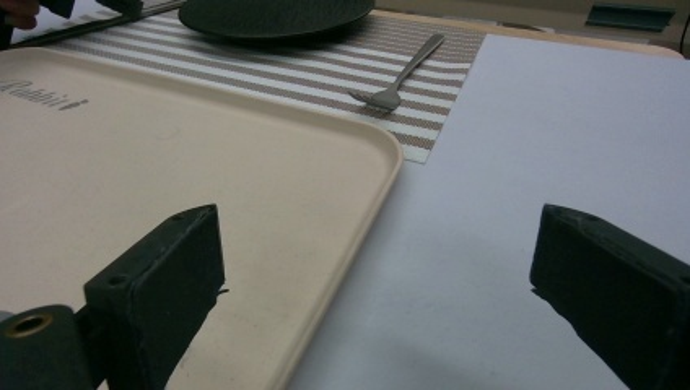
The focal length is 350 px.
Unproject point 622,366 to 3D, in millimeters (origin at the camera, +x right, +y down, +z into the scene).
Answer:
(56, 35, 71)

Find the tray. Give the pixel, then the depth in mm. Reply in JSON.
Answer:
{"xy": [161, 163], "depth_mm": 213}

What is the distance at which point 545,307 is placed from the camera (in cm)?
14.5

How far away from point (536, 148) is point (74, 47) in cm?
43.2

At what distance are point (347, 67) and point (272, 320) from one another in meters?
0.24

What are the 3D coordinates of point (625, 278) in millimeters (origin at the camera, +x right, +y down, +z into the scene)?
(55, 16, 69)

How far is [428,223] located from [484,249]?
29mm

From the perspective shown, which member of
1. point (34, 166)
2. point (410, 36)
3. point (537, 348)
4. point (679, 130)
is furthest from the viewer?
point (410, 36)

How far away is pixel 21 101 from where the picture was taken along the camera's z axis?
27.0 cm

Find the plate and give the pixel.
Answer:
(269, 15)

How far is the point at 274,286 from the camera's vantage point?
151 mm

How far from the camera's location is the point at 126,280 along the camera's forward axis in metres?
0.06

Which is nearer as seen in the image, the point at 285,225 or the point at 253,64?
the point at 285,225

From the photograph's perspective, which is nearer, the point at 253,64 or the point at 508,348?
the point at 508,348

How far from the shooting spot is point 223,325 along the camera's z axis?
139 millimetres

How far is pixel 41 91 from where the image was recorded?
11.07 inches

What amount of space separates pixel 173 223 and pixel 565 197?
196 millimetres

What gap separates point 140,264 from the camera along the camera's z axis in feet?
0.21

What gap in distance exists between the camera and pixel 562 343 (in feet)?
0.44
